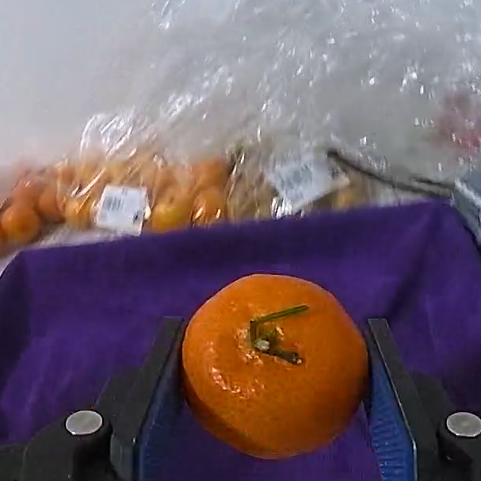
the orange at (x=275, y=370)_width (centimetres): 4.0
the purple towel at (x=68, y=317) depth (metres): 0.325
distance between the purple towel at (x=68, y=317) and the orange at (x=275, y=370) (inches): 11.0
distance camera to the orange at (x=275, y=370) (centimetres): 9.4
